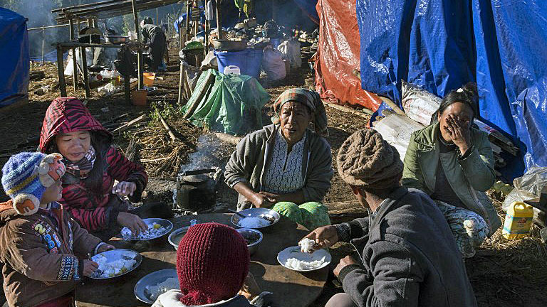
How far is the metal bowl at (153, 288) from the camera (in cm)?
231.6
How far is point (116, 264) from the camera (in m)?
2.559
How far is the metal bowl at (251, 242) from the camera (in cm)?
271.9
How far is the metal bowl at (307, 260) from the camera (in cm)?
260.5
